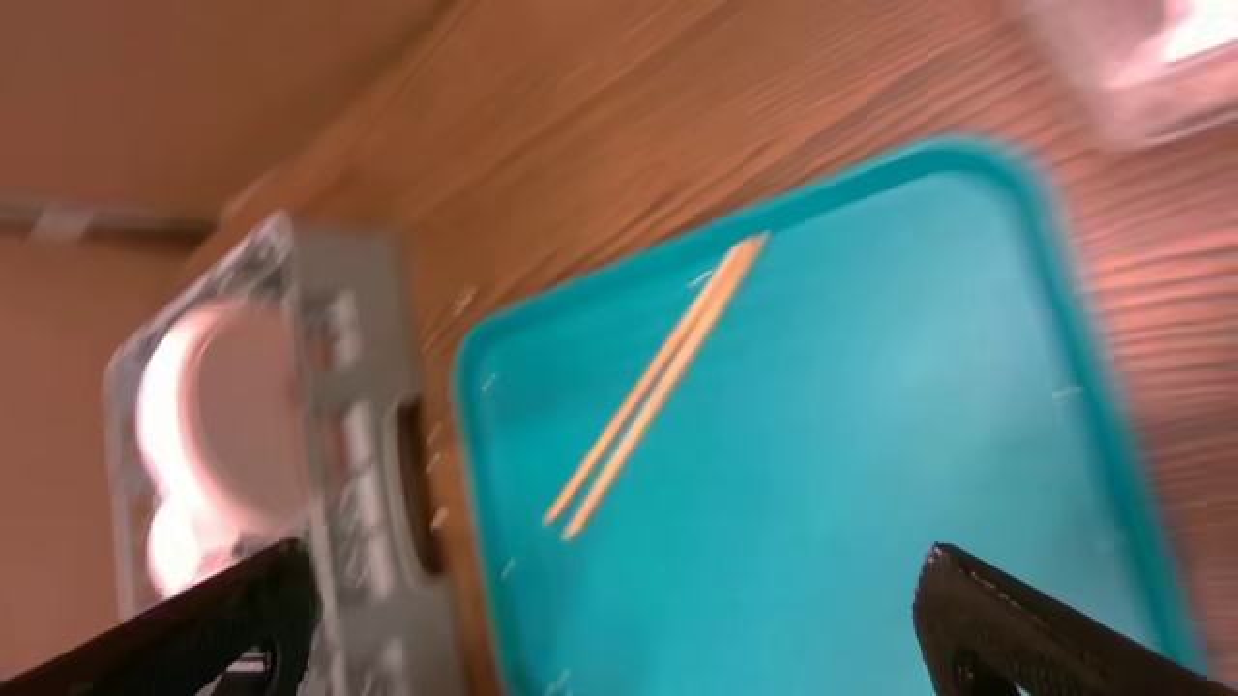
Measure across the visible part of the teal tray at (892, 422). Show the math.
Physical size ≈ 40.9 cm
Edges: (472, 500), (1114, 396)
Apparent size = √((1114 − 472)² + (500 − 396)²) = 650 px
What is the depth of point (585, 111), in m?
0.453
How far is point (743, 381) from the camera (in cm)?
37.3
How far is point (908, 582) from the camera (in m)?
0.315
